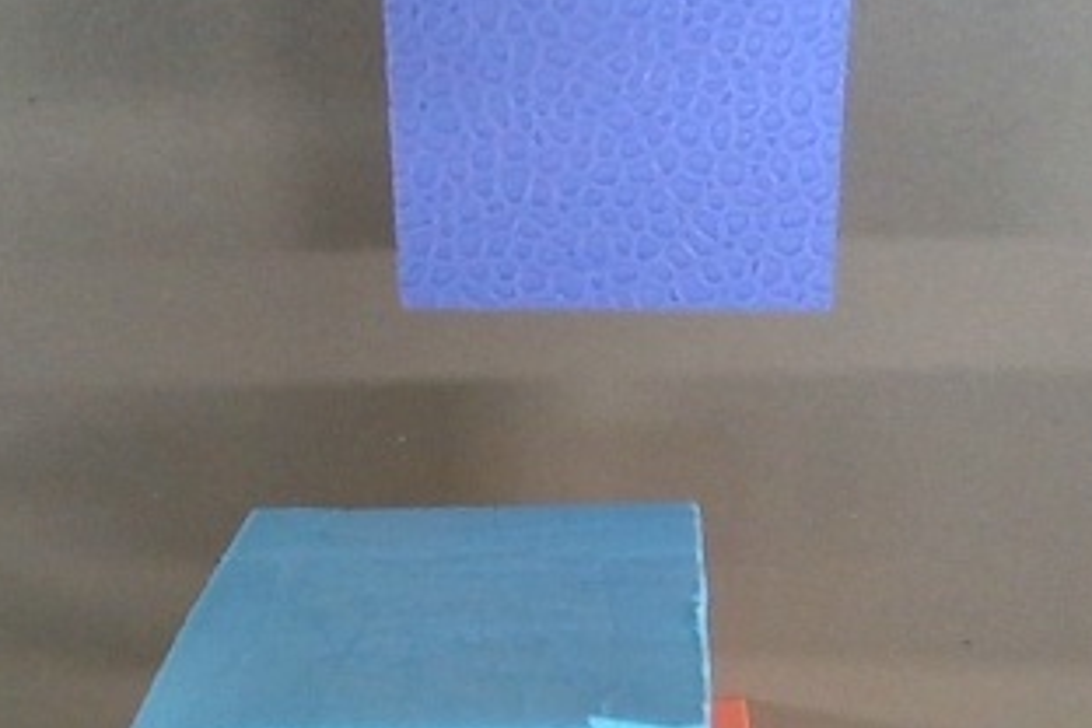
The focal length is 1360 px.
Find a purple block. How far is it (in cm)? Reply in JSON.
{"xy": [617, 33], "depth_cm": 17.3}
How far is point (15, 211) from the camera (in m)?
0.26
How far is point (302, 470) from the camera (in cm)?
27.2
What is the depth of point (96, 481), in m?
0.28
